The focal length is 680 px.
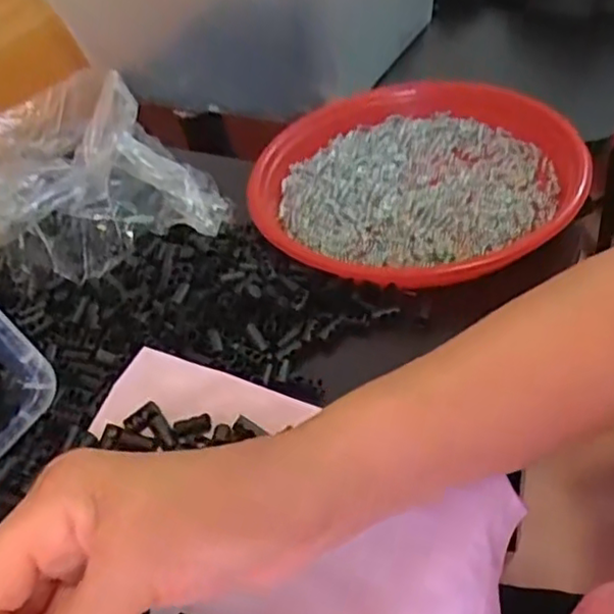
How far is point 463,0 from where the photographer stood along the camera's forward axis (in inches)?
30.98

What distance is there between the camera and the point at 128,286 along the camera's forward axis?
1.506 feet

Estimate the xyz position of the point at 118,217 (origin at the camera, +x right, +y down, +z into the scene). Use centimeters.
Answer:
(-11.7, -5.5, 47.5)

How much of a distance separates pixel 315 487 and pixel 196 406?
0.143 metres

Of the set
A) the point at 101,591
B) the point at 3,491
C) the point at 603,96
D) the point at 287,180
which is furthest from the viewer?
the point at 603,96

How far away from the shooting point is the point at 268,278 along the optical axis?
43.5 centimetres

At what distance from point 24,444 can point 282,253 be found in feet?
0.605

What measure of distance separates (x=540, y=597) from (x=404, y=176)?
1.132 ft

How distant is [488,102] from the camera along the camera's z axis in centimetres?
55.4

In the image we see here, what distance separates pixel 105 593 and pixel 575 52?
838mm

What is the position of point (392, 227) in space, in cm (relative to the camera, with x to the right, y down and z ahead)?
(6.1, -5.4, 47.9)

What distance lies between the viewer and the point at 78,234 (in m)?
0.484

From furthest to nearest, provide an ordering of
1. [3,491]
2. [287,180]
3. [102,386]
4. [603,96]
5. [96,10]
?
[603,96], [96,10], [287,180], [102,386], [3,491]

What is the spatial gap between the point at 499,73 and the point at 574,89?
0.107 metres

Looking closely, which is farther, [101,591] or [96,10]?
[96,10]

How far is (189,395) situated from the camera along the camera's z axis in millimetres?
378

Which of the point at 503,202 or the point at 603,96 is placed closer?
the point at 503,202

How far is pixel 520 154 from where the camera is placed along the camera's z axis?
51.6cm

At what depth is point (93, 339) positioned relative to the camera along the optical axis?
0.441 metres

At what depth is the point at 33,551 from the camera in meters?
0.234

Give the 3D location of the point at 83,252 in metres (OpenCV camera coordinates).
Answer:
(-0.141, -0.033, 0.482)

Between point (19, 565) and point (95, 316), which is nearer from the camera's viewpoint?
point (19, 565)

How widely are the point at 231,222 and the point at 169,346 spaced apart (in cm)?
12.1
